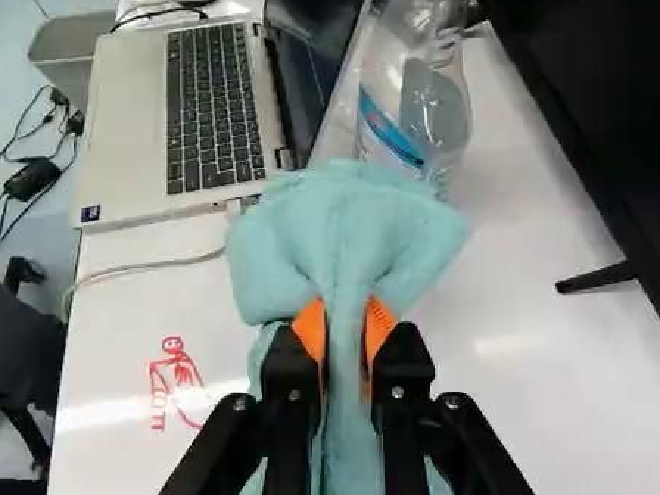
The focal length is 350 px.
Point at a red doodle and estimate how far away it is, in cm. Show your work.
Location: (187, 379)
Edge pixels: (151, 385), (202, 382)
Span in pixels = sqrt((202 - 151)**2 + (385 - 382)**2) = 51 px
Actual span ~ 4.3 cm
Distance from the camera = focal length * actual span / span in pixels = 350 * 4.3 / 51 = 29.5 cm
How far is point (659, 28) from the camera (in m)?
0.235
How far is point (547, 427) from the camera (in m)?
0.276
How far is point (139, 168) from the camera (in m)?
0.377
